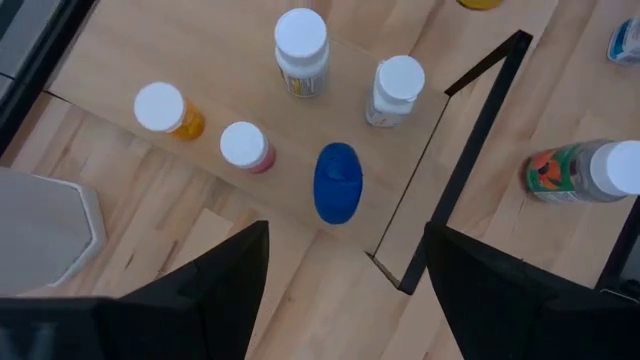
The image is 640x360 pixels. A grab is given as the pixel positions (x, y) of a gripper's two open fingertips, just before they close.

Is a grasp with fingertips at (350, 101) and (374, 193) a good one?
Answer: No

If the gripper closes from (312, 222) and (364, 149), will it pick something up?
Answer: Yes

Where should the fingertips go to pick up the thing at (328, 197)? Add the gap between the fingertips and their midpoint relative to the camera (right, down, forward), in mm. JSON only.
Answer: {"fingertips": [[301, 182], [370, 183]], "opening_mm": 62, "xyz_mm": [12, 0, 290]}

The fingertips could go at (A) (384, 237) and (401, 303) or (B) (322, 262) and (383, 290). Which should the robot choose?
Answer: A

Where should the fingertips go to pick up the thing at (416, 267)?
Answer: [[368, 258], [429, 285]]

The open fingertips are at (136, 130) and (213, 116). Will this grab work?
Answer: Yes

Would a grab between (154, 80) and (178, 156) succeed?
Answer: Yes

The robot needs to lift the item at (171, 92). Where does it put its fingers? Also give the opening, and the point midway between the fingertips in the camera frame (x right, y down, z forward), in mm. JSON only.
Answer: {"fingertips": [[156, 143], [191, 87]], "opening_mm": 66, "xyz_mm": [-146, -66, 316]}

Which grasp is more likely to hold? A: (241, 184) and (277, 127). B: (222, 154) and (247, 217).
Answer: A

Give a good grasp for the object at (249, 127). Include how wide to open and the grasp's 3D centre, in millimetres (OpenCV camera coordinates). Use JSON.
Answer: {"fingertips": [[230, 175], [269, 125]], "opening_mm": 60, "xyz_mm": [-68, -31, 305]}

